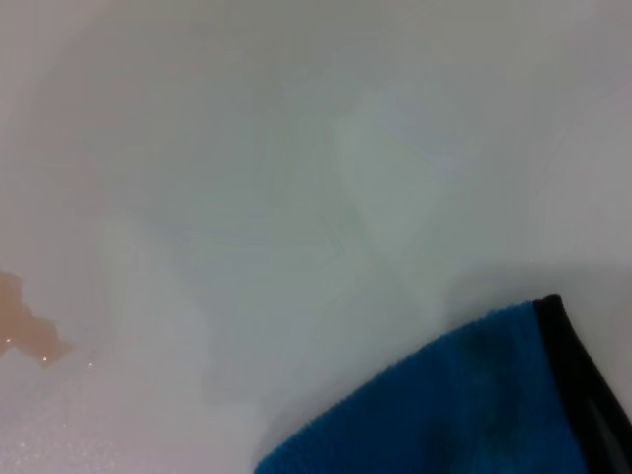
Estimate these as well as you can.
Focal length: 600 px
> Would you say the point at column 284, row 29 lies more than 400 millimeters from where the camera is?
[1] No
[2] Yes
[1]
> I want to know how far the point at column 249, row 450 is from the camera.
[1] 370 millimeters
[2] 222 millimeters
[2]
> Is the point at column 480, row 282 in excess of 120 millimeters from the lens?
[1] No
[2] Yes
[2]
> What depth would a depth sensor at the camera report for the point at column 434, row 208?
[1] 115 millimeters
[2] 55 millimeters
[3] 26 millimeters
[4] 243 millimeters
[4]
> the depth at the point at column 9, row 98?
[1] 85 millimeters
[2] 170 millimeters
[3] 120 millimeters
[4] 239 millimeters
[4]
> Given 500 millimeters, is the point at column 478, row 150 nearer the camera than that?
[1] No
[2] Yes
[2]
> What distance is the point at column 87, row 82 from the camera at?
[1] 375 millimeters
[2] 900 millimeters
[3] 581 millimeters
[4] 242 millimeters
[4]
